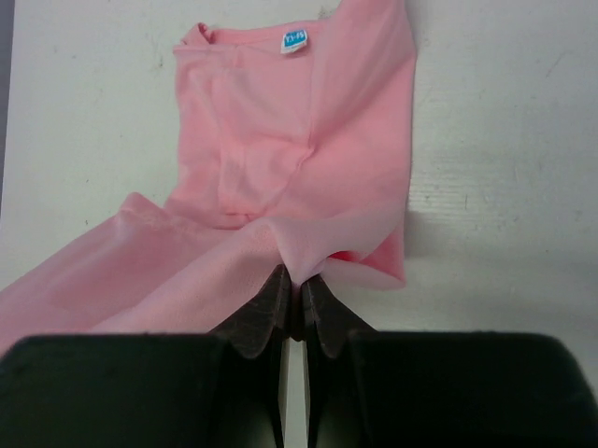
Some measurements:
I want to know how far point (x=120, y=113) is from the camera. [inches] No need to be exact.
17in
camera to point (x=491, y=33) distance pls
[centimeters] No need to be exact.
27cm
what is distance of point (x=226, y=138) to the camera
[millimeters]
328mm
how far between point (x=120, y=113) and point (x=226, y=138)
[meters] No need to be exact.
0.19m
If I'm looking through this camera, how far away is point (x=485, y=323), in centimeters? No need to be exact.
27cm
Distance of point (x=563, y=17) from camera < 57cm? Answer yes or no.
yes
